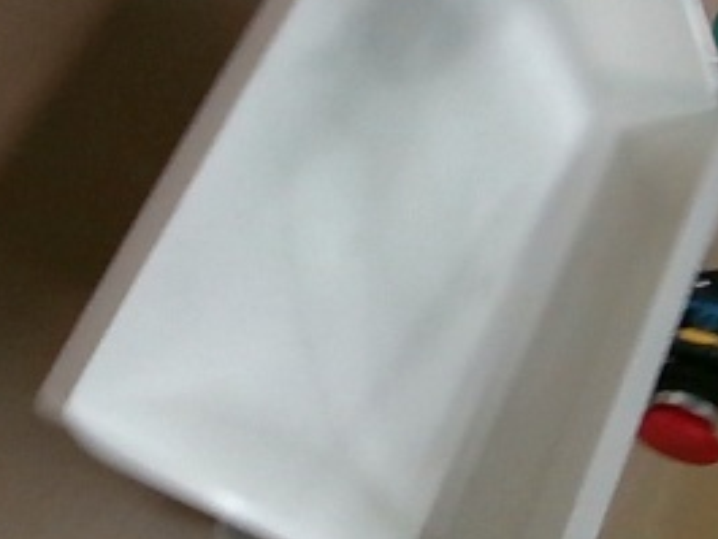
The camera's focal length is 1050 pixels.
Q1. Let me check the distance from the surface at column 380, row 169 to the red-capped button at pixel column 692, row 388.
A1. The red-capped button at pixel column 692, row 388 lies at a distance from the surface at column 380, row 169 of about 15.5 cm.

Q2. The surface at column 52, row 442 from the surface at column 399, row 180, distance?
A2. The surface at column 399, row 180 lies at a distance from the surface at column 52, row 442 of about 16.2 cm.

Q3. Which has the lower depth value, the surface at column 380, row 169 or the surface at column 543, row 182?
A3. Comparing the surface at column 380, row 169 and the surface at column 543, row 182, the smaller distance from the camera belongs to the surface at column 380, row 169.

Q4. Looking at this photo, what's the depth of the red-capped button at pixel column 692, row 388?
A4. The red-capped button at pixel column 692, row 388 appears at a camera distance of 42.6 cm.

